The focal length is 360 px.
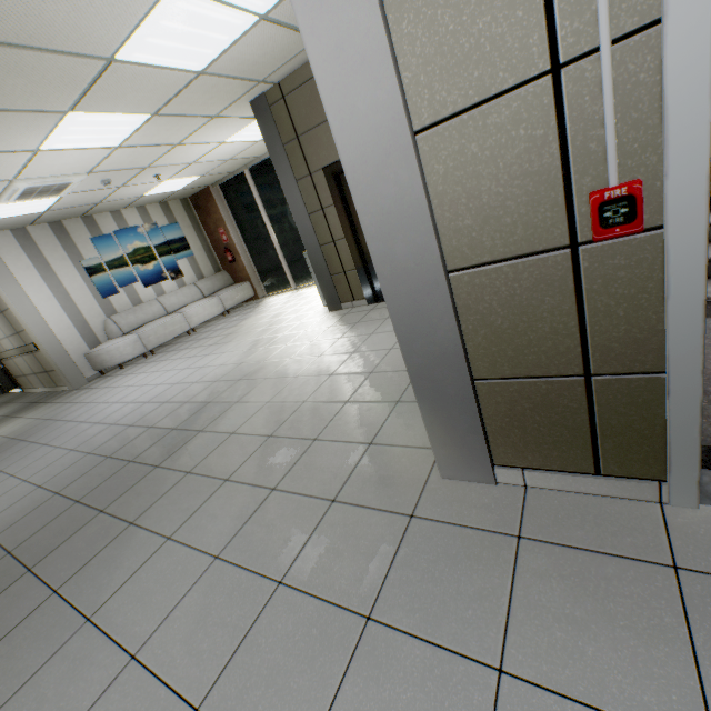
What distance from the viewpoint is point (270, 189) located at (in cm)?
904

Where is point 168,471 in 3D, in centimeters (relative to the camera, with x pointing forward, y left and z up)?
(304, 160, -99)

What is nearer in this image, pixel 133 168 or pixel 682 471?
pixel 682 471

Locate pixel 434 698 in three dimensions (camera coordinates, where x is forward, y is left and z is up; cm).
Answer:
(113, -25, -109)

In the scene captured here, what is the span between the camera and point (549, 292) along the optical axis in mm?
1278

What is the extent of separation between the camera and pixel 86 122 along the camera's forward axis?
13.2 ft

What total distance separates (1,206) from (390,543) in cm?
765

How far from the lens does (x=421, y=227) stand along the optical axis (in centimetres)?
135

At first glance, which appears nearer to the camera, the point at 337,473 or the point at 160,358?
the point at 337,473

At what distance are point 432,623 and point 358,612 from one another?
309 millimetres

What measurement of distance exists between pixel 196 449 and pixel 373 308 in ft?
10.8

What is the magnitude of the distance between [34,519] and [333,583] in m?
3.07

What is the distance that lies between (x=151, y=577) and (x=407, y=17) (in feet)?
9.18

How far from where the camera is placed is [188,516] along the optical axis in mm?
2402

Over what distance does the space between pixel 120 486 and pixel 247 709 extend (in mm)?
2464

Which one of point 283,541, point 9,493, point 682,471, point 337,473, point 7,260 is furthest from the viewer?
point 7,260

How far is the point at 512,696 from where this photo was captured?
108 cm

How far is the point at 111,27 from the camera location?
275 cm

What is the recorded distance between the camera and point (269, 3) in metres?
3.16

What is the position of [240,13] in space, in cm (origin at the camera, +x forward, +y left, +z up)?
(315, 102, 303)

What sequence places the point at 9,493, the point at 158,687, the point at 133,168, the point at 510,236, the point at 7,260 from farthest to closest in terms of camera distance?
the point at 7,260, the point at 133,168, the point at 9,493, the point at 158,687, the point at 510,236

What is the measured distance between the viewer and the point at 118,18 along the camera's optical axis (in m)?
2.69

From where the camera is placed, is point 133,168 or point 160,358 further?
point 160,358
